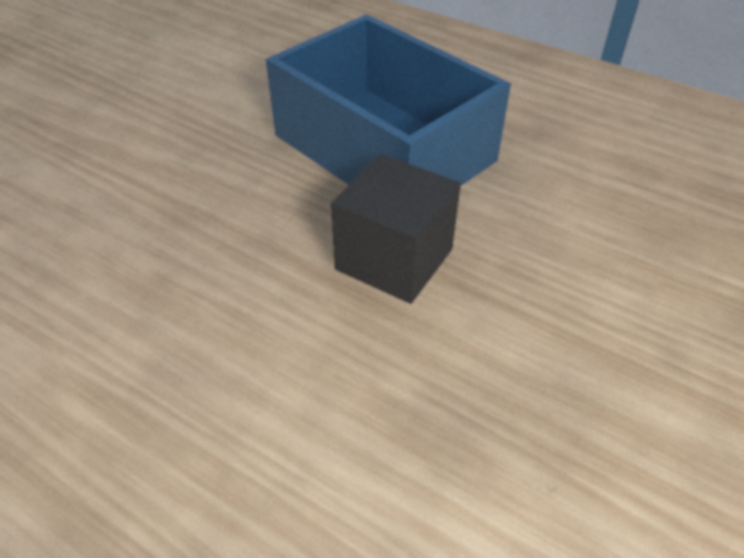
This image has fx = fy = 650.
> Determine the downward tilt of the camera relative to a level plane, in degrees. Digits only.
47
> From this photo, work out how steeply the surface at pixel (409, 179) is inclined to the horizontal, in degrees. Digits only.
0
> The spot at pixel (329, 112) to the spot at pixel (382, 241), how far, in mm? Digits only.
119
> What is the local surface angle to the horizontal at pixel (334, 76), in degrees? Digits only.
90
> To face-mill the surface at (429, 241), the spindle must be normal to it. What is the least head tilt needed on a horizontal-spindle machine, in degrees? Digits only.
0
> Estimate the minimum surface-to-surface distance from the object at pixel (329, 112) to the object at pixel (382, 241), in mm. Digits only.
5
